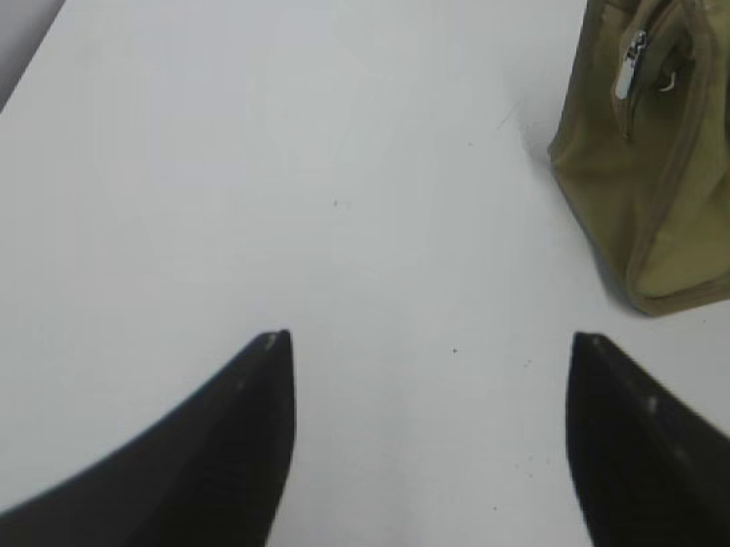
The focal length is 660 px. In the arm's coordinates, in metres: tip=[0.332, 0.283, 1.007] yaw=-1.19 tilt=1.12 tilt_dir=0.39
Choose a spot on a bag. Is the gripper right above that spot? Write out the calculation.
Bag: at (719, 119)
Spot straight below the gripper: below the image
Offset right in the image ~ 0.142 m
Offset up in the image ~ 0.192 m
Image right, in the arm's axes = (cos(yaw), sin(yaw)) = (cos(-1.19), sin(-1.19)) = (0.372, -0.928)
Image up, in the arm's axes = (-sin(yaw), cos(yaw)) = (0.928, 0.372)
Move = offset right * image right + offset up * image up = 0.142 * (0.372, -0.928) + 0.192 * (0.928, 0.372) = (0.231, -0.060) m
Goal = tip + move = (0.332, 0.283) + (0.231, -0.060) = (0.563, 0.223) m
Distance to move = sqrt(0.231**2 + (-0.060)**2) = 0.239 m
Lined up (within 0.02 m)? 0.239 >= 0.02, so no
